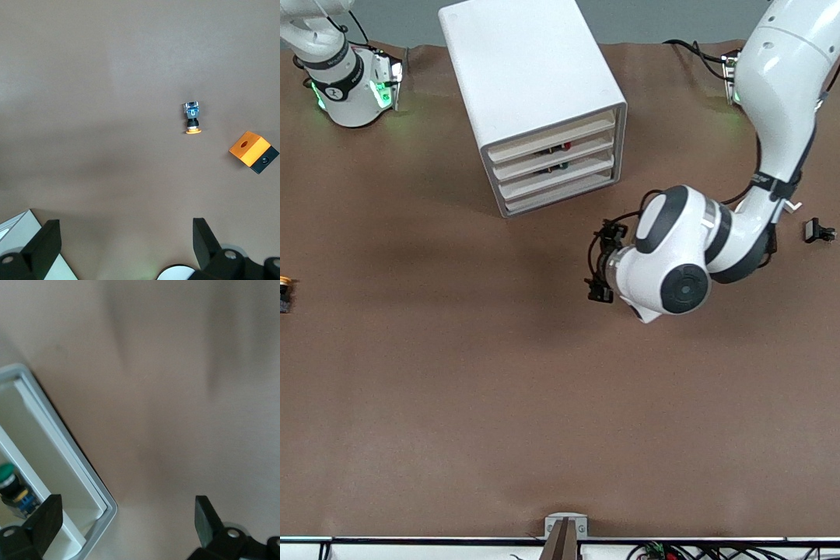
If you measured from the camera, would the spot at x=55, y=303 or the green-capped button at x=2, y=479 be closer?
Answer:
spot at x=55, y=303
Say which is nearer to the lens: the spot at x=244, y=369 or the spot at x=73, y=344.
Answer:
spot at x=244, y=369
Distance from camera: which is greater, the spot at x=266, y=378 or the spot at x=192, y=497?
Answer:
spot at x=192, y=497
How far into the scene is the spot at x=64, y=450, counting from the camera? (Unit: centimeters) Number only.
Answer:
35.9
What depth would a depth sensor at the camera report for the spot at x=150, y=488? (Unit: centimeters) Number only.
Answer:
33.2
